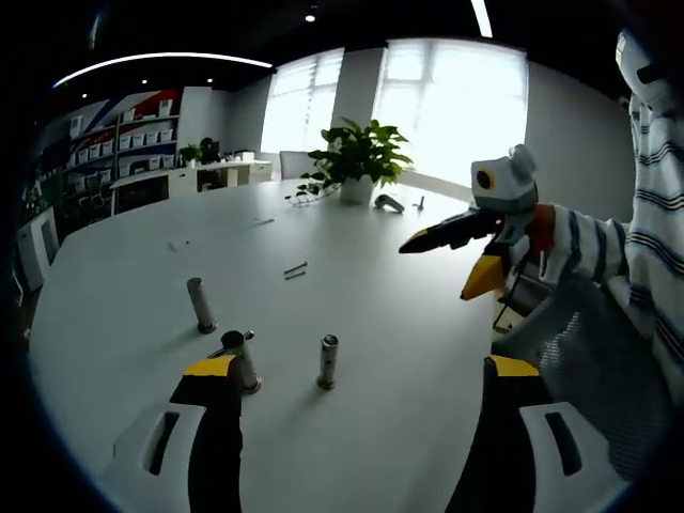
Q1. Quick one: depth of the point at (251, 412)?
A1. 0.150 meters.

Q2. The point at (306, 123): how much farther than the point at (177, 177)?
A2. 1.112 meters.

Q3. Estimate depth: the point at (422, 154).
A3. 2.261 meters.

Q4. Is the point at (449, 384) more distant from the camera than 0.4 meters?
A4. No.

